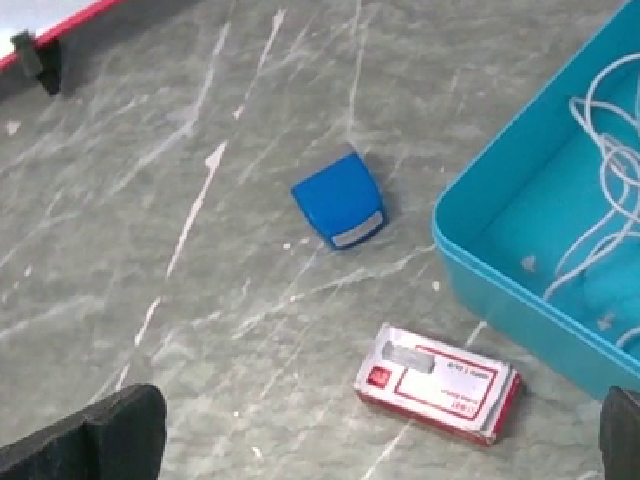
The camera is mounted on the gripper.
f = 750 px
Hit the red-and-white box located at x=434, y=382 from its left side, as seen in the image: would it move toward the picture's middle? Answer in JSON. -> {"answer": "no"}
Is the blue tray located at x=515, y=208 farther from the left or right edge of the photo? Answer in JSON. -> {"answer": "left"}
